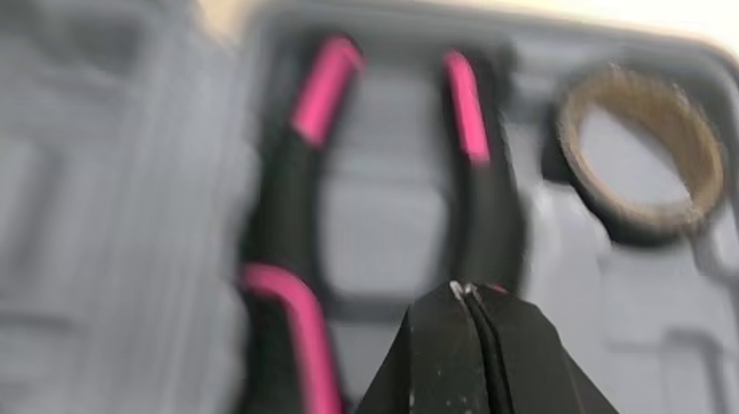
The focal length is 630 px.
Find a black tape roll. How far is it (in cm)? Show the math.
Location: (645, 101)
Opposite edges: (589, 76), (694, 232)
Span in pixels = √((694 - 589)² + (232 - 76)²) = 188 px
Physical span ≈ 4.2 cm
Depth = focal length × physical span / span in pixels = 630 × 4.2 / 188 = 14.1 cm
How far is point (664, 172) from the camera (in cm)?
14.3
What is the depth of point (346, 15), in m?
0.137
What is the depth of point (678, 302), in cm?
13.3
